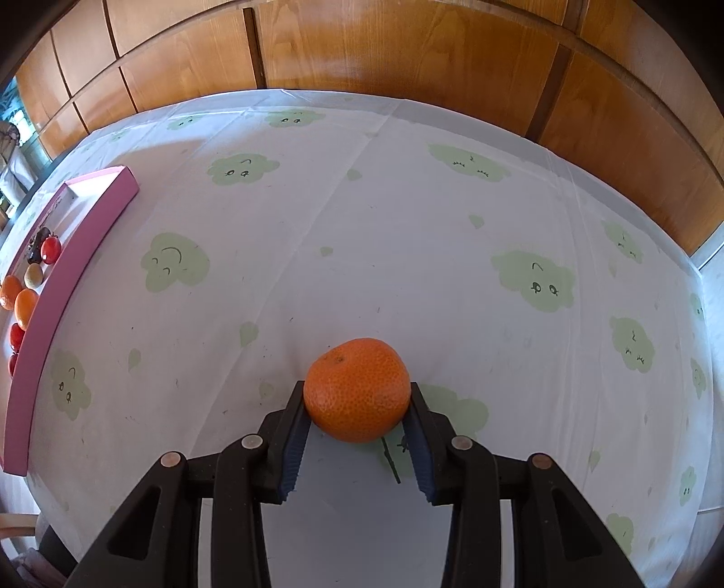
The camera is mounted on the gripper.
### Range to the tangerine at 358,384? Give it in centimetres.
9.3 centimetres.

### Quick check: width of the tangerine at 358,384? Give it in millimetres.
40 millimetres.

